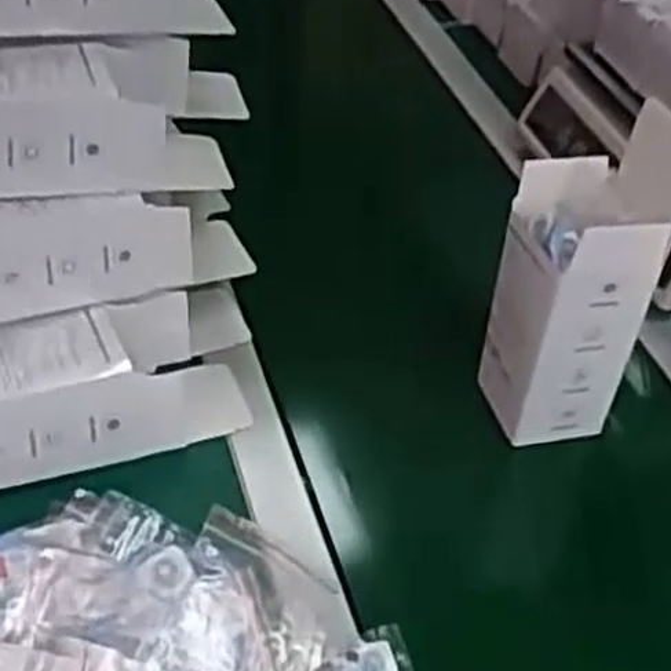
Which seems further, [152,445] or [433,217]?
[433,217]

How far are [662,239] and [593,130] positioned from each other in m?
0.41

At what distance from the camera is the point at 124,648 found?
57.6 cm

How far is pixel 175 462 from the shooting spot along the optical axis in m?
0.74

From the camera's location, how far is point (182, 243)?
743mm

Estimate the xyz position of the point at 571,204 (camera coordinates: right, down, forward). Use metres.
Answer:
(0.159, -0.089, 0.709)

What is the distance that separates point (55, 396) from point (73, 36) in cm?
25.0

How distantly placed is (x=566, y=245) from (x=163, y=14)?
33.2 centimetres

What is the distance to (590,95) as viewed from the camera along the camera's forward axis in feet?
3.26

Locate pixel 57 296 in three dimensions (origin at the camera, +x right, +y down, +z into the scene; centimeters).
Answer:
(-19.0, -2.6, 71.2)

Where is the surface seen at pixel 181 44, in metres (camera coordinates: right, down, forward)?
(-0.115, -0.216, 0.768)

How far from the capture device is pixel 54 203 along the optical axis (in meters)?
0.69

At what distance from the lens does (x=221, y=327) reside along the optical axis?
817mm

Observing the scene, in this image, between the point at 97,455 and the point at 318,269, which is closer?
the point at 97,455

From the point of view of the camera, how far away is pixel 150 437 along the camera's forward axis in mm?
712

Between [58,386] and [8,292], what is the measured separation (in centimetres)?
7.7

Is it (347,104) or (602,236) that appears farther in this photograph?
(347,104)

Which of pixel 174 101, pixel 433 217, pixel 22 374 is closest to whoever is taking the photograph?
pixel 22 374

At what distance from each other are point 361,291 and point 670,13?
52.7 cm

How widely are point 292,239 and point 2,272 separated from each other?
579mm

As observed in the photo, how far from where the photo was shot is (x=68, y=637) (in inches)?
22.76

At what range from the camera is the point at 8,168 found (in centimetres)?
66.9

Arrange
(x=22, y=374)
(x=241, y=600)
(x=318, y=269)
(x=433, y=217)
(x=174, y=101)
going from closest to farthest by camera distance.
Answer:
(x=241, y=600) < (x=22, y=374) < (x=174, y=101) < (x=433, y=217) < (x=318, y=269)
